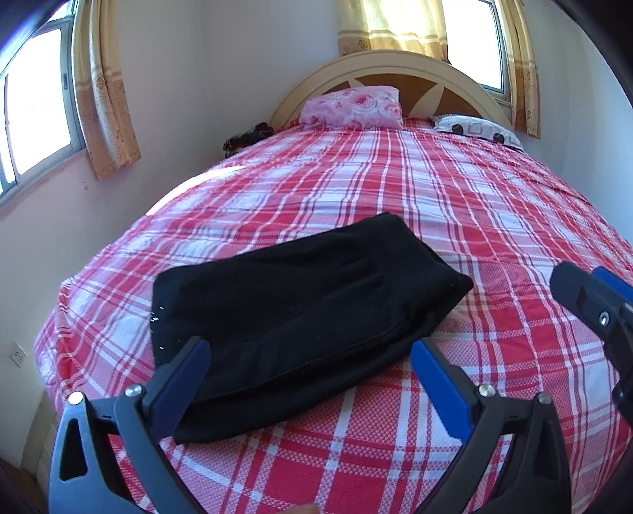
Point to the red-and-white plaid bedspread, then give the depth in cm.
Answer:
[396,190], 40.4 cm

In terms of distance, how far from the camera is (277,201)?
421 mm

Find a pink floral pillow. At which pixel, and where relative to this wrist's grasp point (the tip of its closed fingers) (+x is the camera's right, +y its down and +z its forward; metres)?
(352, 108), offset (0.224, -0.854, 0.883)

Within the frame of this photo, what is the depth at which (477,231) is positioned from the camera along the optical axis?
0.972 feet

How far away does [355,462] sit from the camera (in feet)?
0.385

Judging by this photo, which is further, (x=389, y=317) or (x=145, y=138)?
(x=145, y=138)

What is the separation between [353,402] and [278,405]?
54 millimetres

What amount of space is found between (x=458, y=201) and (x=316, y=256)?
0.324 meters

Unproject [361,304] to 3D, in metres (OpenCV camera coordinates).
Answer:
(0.043, 0.028, 0.195)

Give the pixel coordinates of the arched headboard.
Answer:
[380, 65]

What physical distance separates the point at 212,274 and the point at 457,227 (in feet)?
1.083

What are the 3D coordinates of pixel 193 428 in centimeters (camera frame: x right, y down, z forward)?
(-8.2, 11.3, 13.1)

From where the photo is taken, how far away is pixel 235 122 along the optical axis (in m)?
1.637

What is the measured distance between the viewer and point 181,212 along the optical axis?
0.454m

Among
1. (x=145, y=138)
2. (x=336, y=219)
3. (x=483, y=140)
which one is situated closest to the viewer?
(x=336, y=219)

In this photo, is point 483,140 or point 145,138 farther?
point 145,138

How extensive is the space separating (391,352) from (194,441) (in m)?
0.160

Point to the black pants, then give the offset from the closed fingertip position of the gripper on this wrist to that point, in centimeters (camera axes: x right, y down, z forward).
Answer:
[293, 305], offset (-1.2, -0.6, 6.8)

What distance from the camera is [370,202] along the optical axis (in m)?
0.373

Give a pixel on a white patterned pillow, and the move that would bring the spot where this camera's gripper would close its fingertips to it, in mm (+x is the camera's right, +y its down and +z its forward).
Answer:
[477,129], offset (955, -832, 814)

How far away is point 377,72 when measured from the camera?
46.05 inches

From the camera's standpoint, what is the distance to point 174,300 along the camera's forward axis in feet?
0.603
